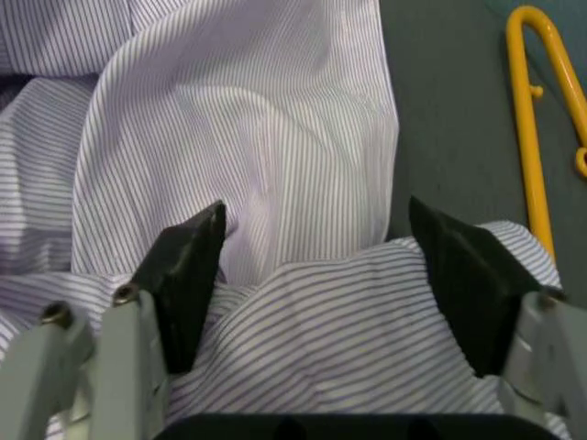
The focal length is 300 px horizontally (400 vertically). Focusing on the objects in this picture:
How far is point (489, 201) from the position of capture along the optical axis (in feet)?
0.738

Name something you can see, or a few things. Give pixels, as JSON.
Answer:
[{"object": "shirt", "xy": [275, 165]}, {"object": "hanger", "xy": [529, 120]}]

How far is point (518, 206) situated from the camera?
23.3 centimetres

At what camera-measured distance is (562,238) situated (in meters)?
0.232

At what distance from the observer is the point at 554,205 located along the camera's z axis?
0.241m
